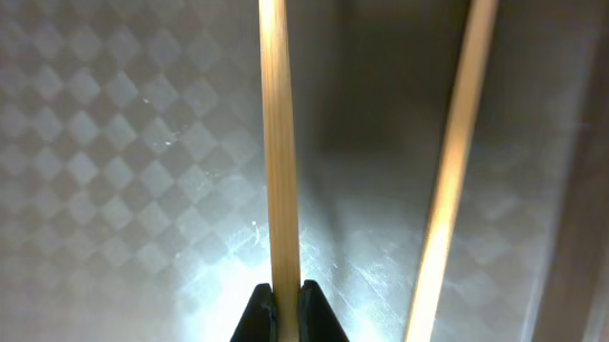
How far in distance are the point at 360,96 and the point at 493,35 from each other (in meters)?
0.049

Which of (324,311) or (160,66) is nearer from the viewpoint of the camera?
(324,311)

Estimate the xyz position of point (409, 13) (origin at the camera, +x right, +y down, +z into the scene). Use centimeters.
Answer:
(3.7, -5.6, 13.1)

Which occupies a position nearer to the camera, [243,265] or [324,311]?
[324,311]

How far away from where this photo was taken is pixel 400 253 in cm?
14.1

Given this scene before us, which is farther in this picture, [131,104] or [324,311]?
[131,104]

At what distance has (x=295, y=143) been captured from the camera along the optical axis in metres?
0.142

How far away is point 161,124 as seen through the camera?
0.147m

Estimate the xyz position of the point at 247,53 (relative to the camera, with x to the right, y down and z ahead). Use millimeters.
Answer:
(-22, -45, 140)

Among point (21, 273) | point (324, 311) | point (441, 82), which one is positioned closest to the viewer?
point (324, 311)

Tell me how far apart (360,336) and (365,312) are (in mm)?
11

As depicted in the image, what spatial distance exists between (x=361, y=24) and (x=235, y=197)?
8.2 cm

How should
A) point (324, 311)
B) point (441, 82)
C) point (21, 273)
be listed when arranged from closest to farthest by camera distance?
point (324, 311)
point (441, 82)
point (21, 273)

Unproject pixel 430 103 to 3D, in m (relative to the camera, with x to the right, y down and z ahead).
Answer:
(0.046, -0.024, 0.133)

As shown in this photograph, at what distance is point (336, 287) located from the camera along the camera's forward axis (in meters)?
0.146

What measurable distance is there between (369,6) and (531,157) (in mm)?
79

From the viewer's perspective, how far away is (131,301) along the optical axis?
159 mm

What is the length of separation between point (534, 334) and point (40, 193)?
0.701 ft

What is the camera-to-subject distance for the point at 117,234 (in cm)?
15.6

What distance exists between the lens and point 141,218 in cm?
15.4

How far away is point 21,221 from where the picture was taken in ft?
0.528

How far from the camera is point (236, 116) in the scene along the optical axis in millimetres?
143

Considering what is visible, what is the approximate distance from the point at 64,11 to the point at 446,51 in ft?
0.500
